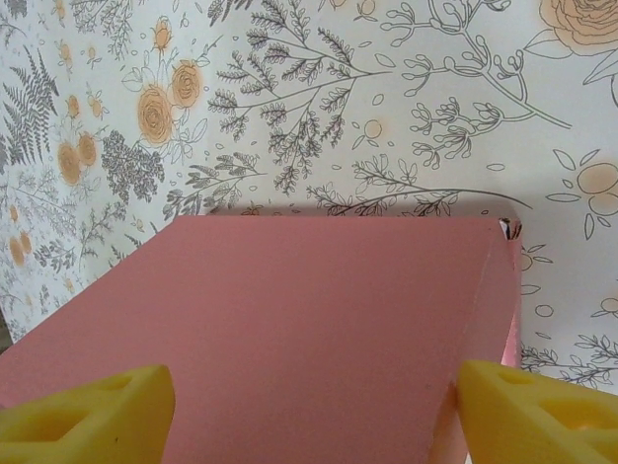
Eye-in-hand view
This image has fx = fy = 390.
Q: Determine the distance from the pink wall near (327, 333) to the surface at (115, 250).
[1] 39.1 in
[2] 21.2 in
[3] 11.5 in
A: 3
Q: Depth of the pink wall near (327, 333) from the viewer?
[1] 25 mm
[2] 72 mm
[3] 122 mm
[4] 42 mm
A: 3
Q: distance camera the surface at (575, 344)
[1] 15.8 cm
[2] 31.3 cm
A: 1
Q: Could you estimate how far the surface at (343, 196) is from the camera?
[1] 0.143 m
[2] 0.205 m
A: 2
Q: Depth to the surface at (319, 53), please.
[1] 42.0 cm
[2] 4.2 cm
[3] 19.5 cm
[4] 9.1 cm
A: 3
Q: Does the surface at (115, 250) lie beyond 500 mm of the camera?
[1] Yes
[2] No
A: 2
